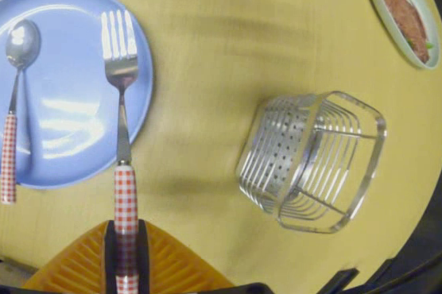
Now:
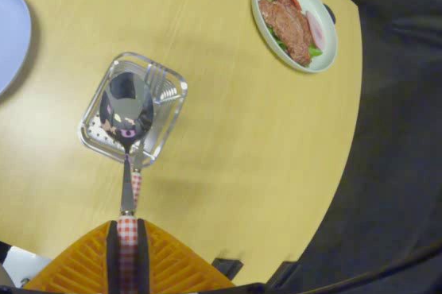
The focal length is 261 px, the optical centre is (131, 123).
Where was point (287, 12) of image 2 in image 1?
[402, 3]
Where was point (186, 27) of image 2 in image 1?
[326, 26]
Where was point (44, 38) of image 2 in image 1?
[162, 53]
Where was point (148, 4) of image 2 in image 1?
out of view
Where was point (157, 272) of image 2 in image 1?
on the gripper
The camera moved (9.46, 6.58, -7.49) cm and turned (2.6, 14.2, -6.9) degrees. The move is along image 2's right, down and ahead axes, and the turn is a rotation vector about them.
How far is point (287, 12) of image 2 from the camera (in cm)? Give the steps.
Same point in image 1: (402, 3)
Lens distortion: too large to triangulate
Estimated depth ~ 32.5 cm
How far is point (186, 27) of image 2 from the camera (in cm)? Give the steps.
Same point in image 1: (326, 26)
Lens distortion: too large to triangulate
Estimated depth ~ 34.1 cm
